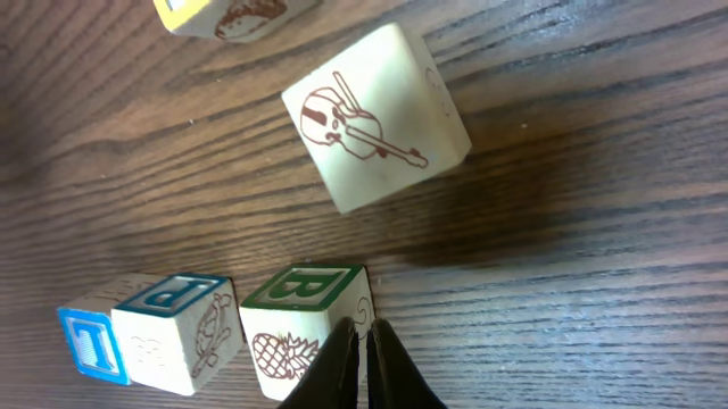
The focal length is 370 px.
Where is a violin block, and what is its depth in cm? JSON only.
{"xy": [375, 119], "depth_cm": 7.5}
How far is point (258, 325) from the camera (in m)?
0.10
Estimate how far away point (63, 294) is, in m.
0.19
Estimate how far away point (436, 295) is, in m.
0.11
